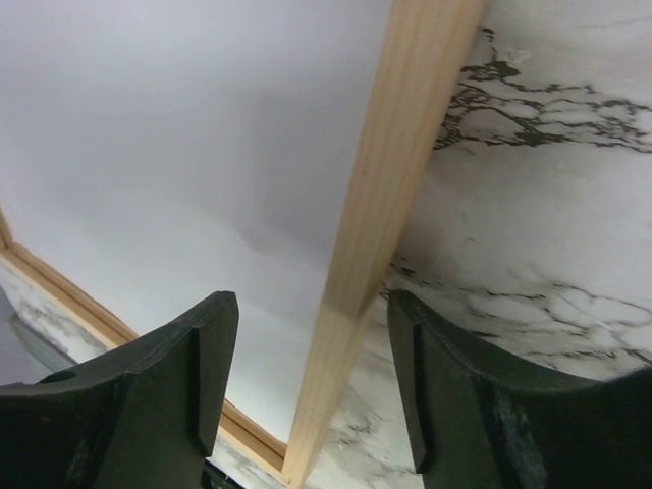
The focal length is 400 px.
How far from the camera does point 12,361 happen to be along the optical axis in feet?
1.957

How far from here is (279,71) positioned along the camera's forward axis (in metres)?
0.126

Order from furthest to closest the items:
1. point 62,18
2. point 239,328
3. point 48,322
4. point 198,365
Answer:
point 48,322 → point 239,328 → point 62,18 → point 198,365

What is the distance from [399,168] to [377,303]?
0.219ft

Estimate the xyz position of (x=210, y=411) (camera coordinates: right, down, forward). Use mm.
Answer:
(-35, 48, 116)

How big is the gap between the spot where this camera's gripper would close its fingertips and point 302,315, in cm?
4.2

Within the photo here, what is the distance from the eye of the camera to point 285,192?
15.2cm

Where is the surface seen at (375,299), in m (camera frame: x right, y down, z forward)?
(0.018, 0.020, 0.153)

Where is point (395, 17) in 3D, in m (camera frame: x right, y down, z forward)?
(0.015, -0.052, 0.090)

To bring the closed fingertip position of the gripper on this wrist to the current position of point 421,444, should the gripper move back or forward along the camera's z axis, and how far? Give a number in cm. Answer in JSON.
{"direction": "back", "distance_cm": 4.2}

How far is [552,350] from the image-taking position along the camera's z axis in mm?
127

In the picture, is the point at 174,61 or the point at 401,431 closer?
the point at 174,61

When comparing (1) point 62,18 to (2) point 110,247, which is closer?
(1) point 62,18

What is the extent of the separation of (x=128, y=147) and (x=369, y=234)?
140 mm

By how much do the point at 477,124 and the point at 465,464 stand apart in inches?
3.17

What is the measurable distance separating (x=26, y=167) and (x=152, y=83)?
0.179 metres

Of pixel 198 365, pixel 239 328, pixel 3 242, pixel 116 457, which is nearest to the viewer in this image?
pixel 116 457

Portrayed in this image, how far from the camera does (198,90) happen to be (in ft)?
0.490

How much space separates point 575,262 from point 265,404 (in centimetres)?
20.8

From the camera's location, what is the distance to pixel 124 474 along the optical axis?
71mm

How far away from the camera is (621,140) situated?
0.297 feet

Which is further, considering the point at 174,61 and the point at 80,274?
the point at 80,274

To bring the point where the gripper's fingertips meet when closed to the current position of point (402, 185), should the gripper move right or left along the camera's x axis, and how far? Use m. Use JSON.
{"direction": "right", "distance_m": 0.027}

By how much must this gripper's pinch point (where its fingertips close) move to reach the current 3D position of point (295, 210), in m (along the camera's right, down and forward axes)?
(-0.007, -0.034, 0.005)

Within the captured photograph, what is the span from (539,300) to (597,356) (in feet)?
0.080

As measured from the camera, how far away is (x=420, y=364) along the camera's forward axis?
4.17 inches

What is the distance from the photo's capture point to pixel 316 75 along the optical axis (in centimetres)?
12.0
